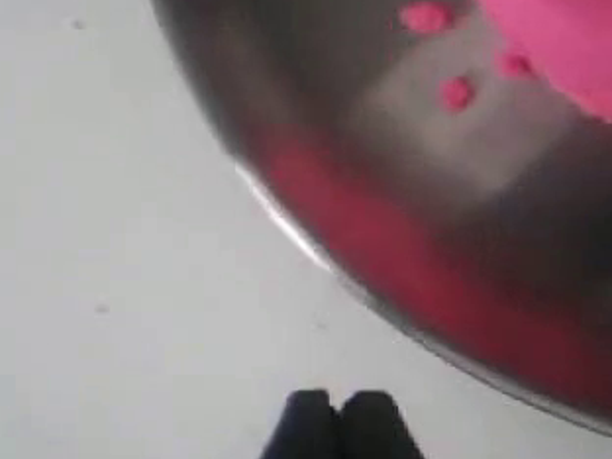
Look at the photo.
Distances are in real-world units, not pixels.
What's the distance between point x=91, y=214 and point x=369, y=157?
Approximately 6.4 centimeters
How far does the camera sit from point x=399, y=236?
Approximately 18.4 centimeters
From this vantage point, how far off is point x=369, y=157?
Approximately 18.8 centimeters
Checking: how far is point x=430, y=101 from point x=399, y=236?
Approximately 2.7 centimeters
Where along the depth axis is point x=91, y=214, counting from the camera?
Approximately 21.1 centimeters
